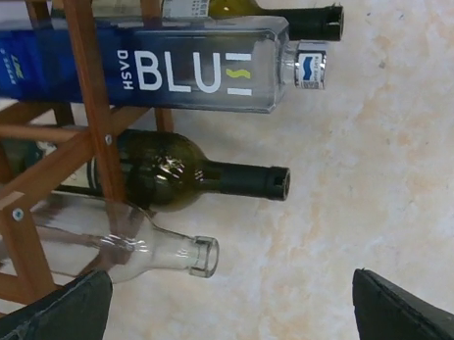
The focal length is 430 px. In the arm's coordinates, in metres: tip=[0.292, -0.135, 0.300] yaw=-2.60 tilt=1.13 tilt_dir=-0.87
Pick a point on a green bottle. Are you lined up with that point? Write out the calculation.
Green bottle: at (199, 174)
Going straight down, the gripper lands at: (322, 311)
Error right in the image: about -0.091 m
Error up in the image: about 0.115 m
Image right, in the arm's axes = (cos(yaw), sin(yaw)) = (cos(-2.60), sin(-2.60)) = (-0.857, -0.516)
Image up, in the arm's axes = (-sin(yaw), cos(yaw)) = (0.516, -0.857)
Move = error right * image right + error up * image up = -0.091 * (-0.857, -0.516) + 0.115 * (0.516, -0.857) = (0.137, -0.052) m
Target = tip + move = (0.292, -0.135) + (0.137, -0.052) = (0.429, -0.187) m
Length of the move = sqrt(0.137^2 + (-0.052)^2) = 0.147 m
Lined up (within 0.02 m)? 0.147 >= 0.02, so no
